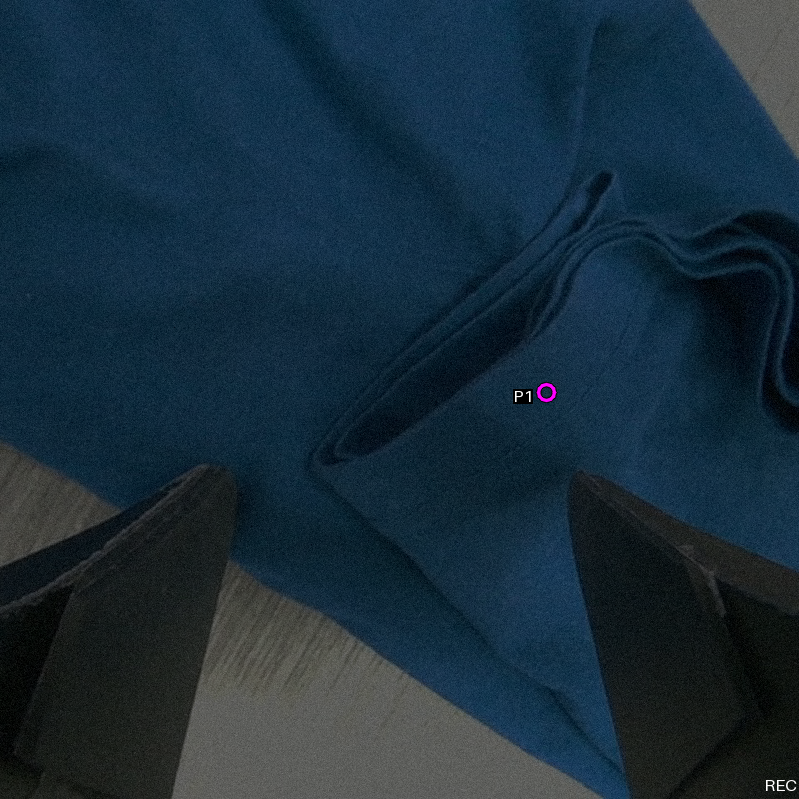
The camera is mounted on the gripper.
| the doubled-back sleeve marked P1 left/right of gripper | Right |
